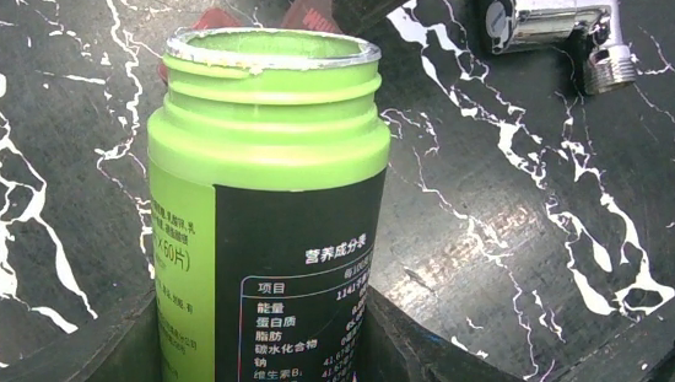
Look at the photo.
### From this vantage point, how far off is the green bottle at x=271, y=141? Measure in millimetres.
Roughly 89 millimetres

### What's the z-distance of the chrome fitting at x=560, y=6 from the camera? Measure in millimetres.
Roughly 246 millimetres

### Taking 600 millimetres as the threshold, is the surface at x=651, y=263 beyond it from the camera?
No

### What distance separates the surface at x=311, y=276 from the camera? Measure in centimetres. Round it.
Roughly 10 centimetres

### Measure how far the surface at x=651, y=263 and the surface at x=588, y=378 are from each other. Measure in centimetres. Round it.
Roughly 6 centimetres

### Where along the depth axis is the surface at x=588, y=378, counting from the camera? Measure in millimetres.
Roughly 261 millimetres

